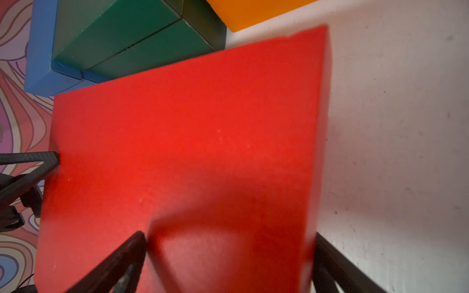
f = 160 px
Is the red lid at pixel (190,127) on the gripper's right or left side?
Left
From the fingertips, how far forward (along the gripper axis) is the red lid at pixel (190,127) in m?
Around 0.023 m
